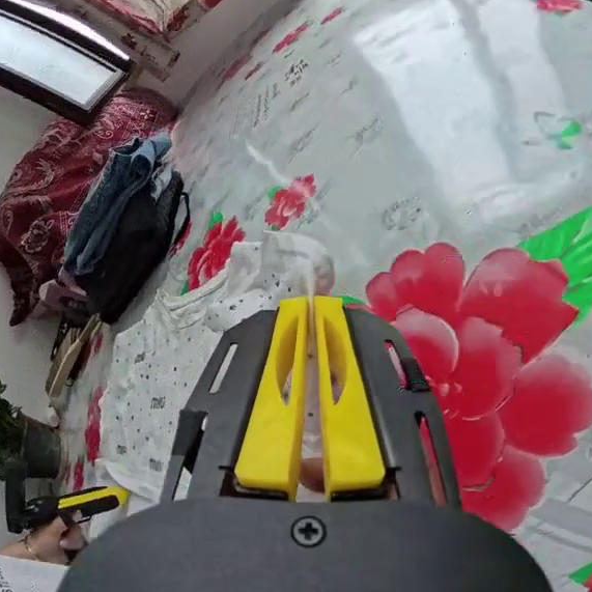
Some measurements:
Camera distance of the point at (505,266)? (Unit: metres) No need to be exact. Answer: 0.17 m
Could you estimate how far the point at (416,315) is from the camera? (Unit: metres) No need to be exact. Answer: 0.20 m
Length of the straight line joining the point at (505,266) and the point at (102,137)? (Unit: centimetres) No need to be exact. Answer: 162 cm
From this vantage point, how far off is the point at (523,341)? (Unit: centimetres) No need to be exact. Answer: 15 cm
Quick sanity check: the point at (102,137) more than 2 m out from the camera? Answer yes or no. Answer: No
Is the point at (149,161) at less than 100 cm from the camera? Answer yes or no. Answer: Yes
